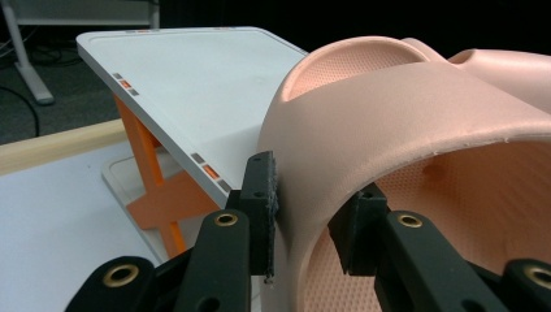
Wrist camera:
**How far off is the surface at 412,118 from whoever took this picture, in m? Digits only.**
0.077

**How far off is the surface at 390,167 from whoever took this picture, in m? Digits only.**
0.072

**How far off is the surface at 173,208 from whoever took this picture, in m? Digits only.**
0.218

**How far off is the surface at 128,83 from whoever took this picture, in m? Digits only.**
0.212

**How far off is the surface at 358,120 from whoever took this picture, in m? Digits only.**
0.085

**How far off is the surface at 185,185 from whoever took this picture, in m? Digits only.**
0.192

